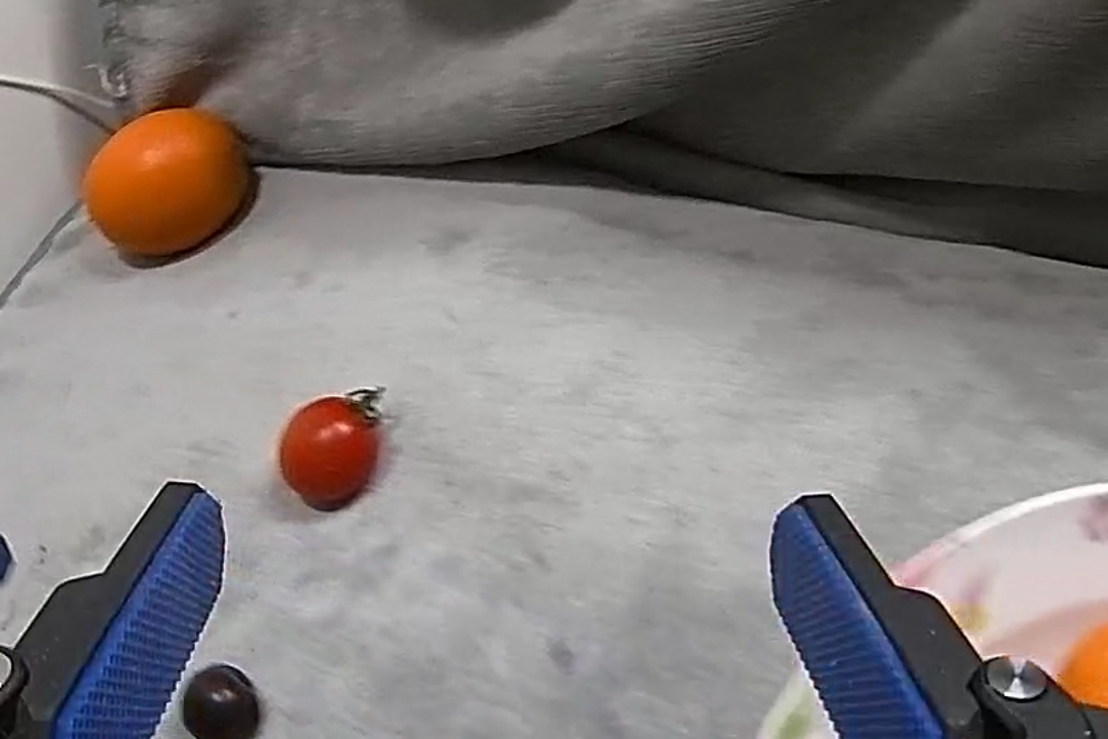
The cherry tomato near (332,442) is smaller than the orange near (172,174) in real life: false or true?
=> true
If this image were split down the middle into two tiles, which tile would lack the cherry tomato near (332,442), right or left?
=> right
Does the orange near (172,174) need a smaller clear spot on the shelf than the cherry tomato near (332,442) before the robot sets it down?
=> no
Does hugging the left side of the frame give less or more clearance from the flowered plate near (1023,579) than hugging the right side?
=> more
To slide the flowered plate near (1023,579) to the nearest side edge of the photo, which way should it move, right or left?
=> right
